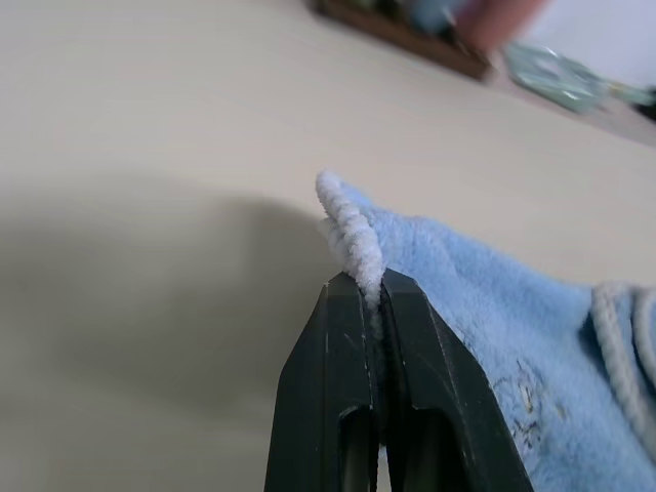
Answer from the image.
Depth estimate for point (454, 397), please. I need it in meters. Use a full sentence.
The range from the camera to point (454, 397) is 0.061m.

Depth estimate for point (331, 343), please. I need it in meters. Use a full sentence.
The range from the camera to point (331, 343) is 0.067m.

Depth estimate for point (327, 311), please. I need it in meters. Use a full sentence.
The range from the camera to point (327, 311) is 0.074m.

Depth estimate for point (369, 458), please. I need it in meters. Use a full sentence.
The range from the camera to point (369, 458) is 0.062m.

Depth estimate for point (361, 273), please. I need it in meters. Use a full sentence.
The range from the camera to point (361, 273) is 0.084m.

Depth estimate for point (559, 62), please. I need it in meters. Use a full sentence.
The range from the camera to point (559, 62) is 0.573m.

